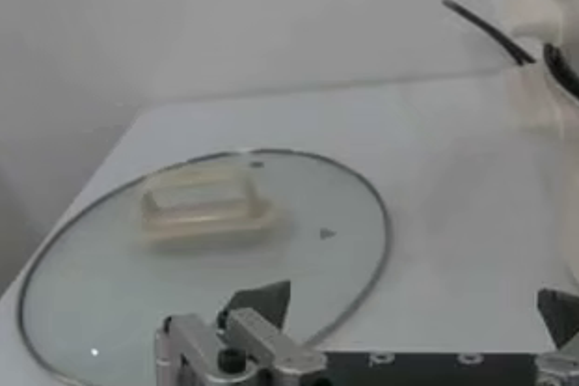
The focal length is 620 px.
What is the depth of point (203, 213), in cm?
47.1
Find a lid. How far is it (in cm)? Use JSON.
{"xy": [233, 222], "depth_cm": 46.8}
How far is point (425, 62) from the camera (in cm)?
71.0
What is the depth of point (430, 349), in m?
0.391
